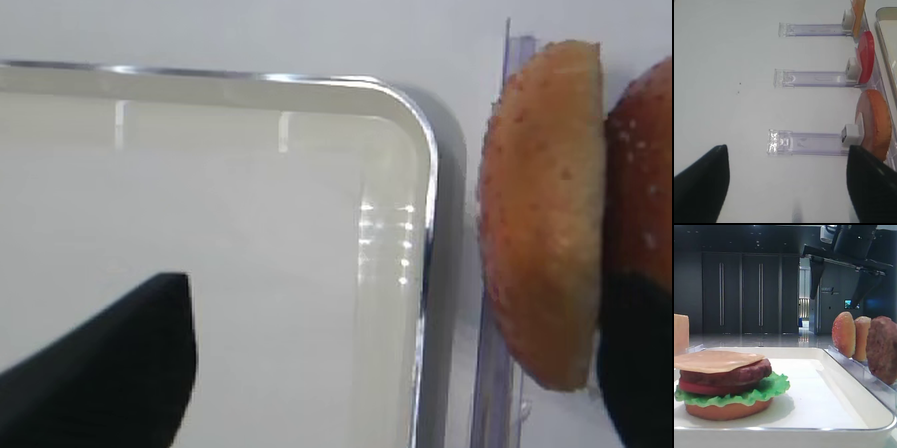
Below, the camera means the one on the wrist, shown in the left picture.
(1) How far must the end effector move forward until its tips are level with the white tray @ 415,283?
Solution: 11.0 centimetres.
